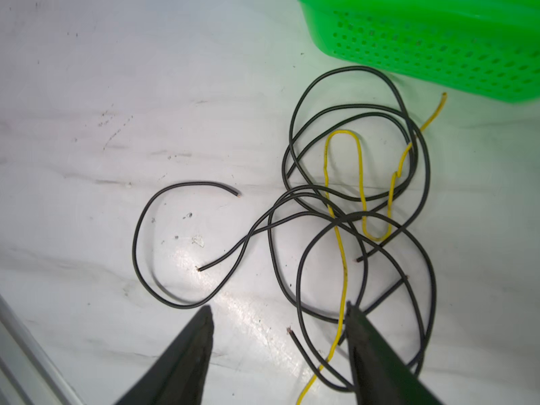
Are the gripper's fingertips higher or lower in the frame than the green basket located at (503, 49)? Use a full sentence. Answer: The gripper's fingertips are lower in the frame.
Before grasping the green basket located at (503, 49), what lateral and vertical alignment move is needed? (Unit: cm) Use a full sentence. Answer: Centering the claw on the green basket located at (503, 49) means moving it 12.2 cm to the right and 9.8 cm up.
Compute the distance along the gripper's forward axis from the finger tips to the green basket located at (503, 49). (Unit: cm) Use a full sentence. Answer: The gripper's remaining advance to be level with the green basket located at (503, 49) is 8.2 cm.
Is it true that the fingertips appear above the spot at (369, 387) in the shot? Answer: Yes.
